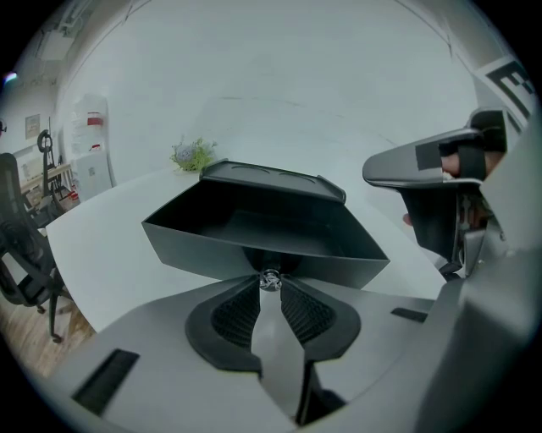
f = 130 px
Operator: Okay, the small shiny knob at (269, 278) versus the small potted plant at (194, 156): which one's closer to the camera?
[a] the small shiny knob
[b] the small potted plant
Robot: [a]
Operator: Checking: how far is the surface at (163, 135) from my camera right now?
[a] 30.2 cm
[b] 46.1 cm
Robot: [b]
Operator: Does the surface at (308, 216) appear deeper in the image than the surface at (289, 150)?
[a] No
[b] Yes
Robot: [a]
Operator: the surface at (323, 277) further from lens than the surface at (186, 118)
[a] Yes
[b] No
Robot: [b]
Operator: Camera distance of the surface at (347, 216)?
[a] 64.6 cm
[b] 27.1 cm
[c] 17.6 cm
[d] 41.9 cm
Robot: [c]
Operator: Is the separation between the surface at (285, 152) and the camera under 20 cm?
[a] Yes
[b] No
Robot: [b]
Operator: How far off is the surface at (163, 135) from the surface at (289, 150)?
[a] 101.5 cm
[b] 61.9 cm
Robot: [b]
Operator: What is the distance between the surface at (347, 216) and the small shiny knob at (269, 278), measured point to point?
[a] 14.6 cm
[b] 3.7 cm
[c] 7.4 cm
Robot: [a]
